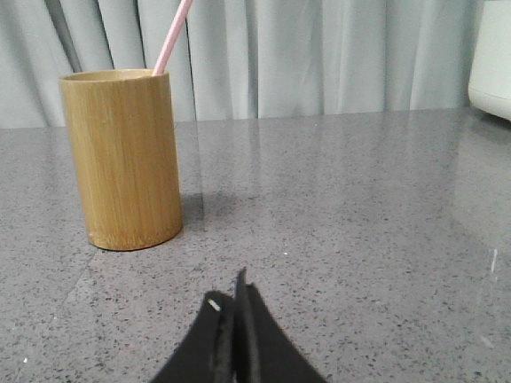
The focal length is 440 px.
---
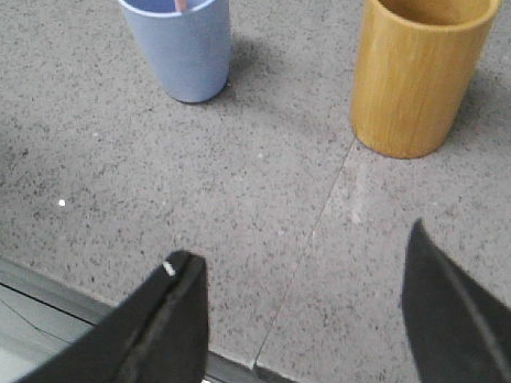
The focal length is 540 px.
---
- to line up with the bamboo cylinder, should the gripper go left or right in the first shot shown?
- Left.
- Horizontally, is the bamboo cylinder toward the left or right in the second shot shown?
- Right.
